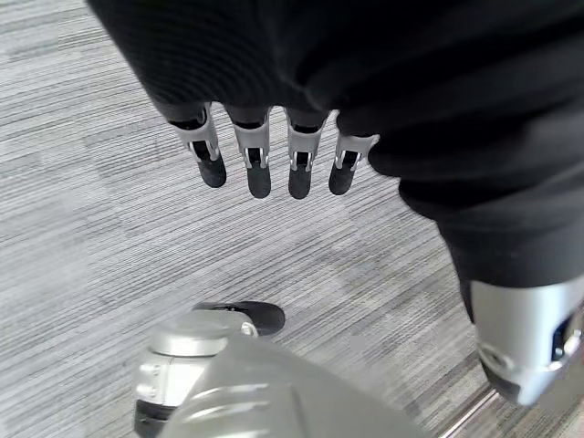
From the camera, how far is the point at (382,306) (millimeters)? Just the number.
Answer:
586
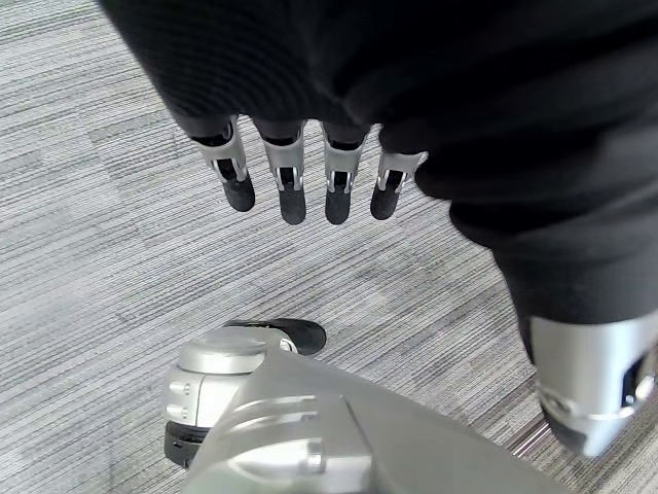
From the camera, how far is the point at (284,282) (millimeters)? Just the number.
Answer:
542
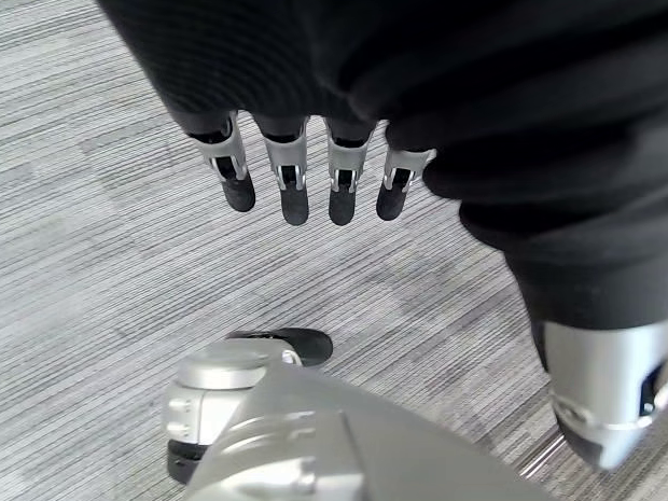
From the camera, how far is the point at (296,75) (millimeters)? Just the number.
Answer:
73
